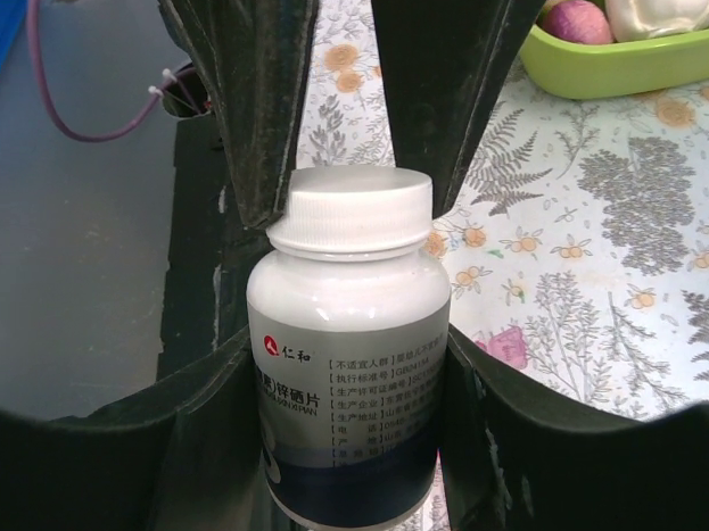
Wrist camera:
Next: the spot at (x=64, y=23) or the spot at (x=120, y=242), which is closer to the camera? Answer: the spot at (x=120, y=242)
Estimate how far from the lens the spot at (x=551, y=76) is. Answer: 38.9 cm
Work out how far the spot at (x=120, y=242) is from the spot at (x=505, y=274). Answer: 37.4 cm
